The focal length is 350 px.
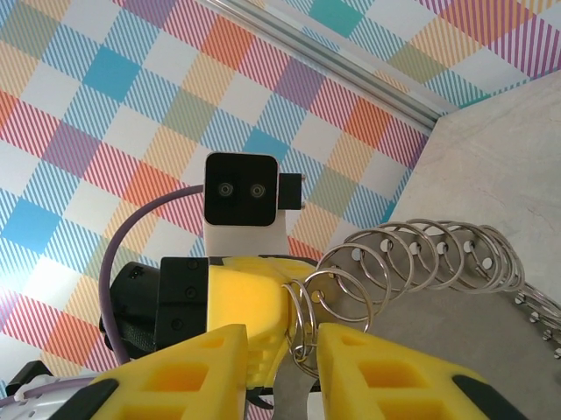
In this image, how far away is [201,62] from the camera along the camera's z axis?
0.721 metres

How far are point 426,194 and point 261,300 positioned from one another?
1.925 feet

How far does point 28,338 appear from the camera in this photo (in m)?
0.692

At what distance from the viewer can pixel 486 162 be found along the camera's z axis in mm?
506

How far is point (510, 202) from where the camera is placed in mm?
426

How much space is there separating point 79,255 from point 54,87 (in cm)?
34.5

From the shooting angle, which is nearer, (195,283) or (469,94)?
(195,283)

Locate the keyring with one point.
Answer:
(337, 293)

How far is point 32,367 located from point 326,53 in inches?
28.41

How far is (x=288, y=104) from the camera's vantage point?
747mm

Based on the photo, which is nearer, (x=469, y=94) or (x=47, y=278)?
(x=469, y=94)

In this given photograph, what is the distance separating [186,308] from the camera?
0.570 feet

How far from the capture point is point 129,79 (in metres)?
0.703

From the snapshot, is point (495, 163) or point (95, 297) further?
point (95, 297)

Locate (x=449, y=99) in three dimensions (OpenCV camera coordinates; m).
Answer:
(0.346, -0.224, 0.684)

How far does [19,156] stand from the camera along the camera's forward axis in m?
0.681

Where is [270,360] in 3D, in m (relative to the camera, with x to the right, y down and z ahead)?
(-0.002, 0.052, 0.120)

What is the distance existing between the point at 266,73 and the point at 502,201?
51.8 centimetres
